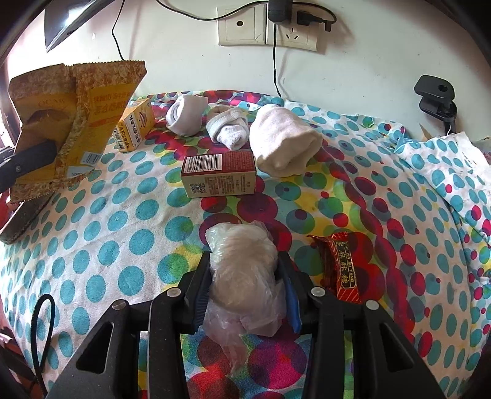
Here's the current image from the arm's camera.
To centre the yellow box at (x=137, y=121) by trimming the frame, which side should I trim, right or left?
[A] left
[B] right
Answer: [B]
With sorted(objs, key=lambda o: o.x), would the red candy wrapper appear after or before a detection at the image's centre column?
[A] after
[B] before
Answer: [A]
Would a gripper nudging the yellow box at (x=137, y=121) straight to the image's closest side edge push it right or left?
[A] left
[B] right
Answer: [A]
